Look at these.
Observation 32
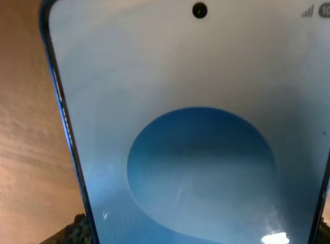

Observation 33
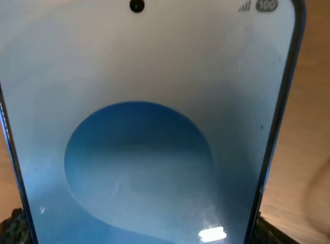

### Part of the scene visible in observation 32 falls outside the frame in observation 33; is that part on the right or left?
Left.

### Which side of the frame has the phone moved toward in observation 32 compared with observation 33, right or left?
Right.

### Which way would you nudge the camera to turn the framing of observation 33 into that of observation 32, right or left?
Left.

